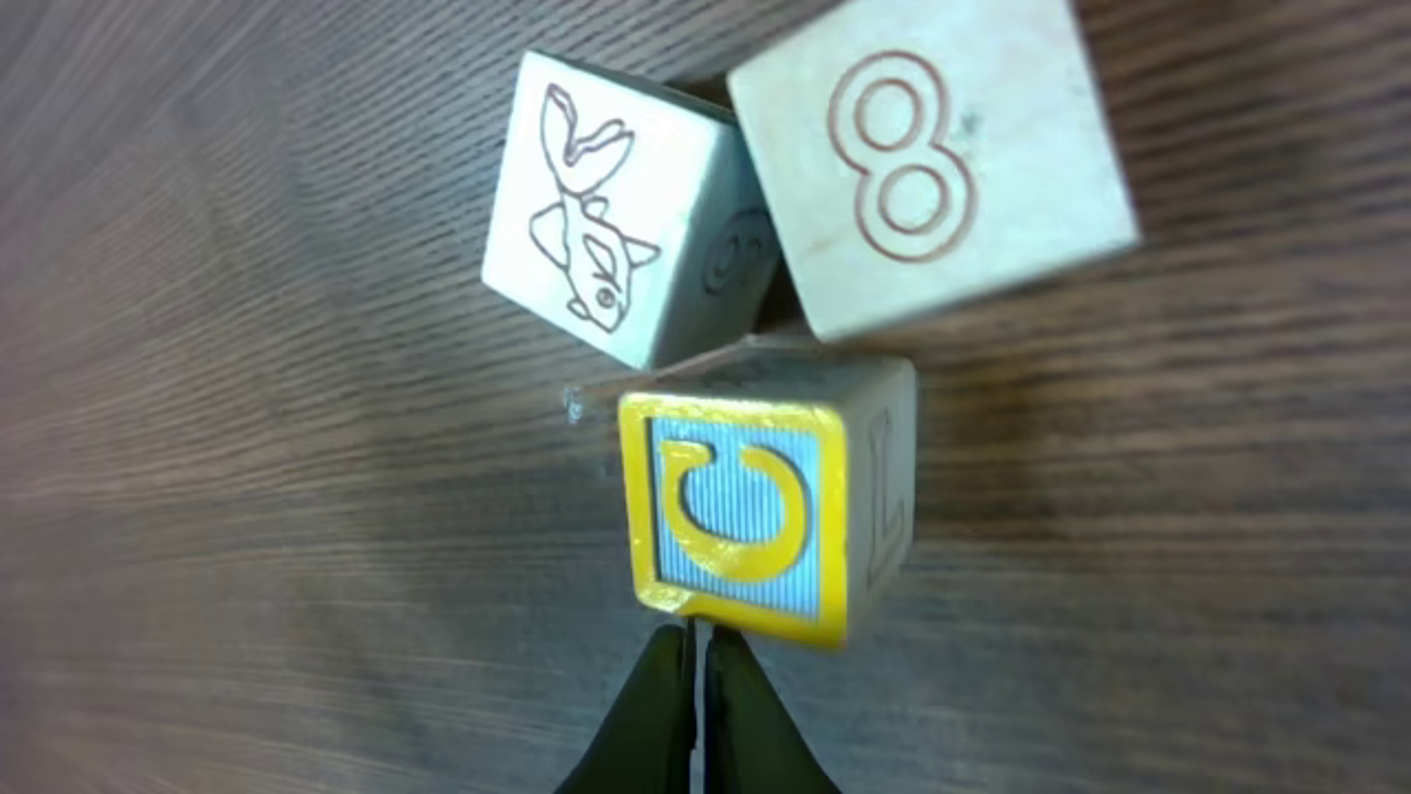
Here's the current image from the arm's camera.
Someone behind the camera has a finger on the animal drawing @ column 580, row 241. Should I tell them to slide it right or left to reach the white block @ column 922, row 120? right
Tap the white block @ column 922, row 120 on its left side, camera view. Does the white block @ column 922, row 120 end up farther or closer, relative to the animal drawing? farther
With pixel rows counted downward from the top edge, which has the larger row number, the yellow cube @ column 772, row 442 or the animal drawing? the yellow cube
